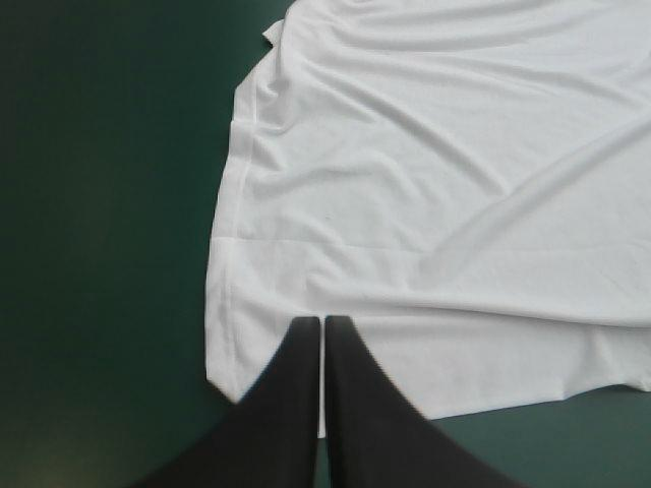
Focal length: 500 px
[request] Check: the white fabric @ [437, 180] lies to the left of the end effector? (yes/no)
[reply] no
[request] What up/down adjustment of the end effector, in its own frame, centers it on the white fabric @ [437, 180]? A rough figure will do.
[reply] down by 5 cm
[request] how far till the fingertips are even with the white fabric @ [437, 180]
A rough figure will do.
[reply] 33 cm
